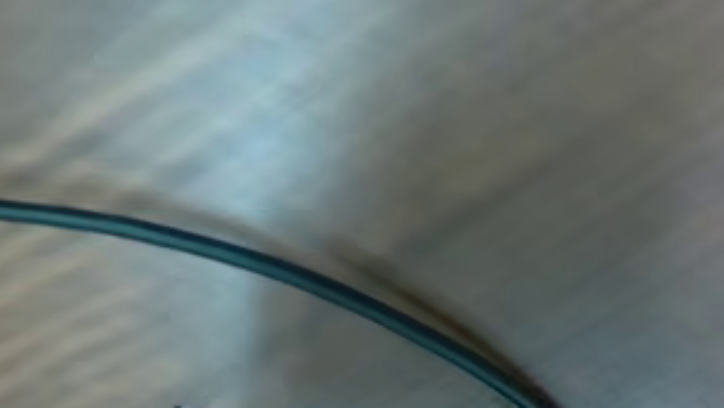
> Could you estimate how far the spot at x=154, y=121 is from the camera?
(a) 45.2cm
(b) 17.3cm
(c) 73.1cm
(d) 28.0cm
b
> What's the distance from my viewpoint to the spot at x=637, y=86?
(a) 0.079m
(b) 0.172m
b
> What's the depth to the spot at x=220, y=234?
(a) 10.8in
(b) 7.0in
b
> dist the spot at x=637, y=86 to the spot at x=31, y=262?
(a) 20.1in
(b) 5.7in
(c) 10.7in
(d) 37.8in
b
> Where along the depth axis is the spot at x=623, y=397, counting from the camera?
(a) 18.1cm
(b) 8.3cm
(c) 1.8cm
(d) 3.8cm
a
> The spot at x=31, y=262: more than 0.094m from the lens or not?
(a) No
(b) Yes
b
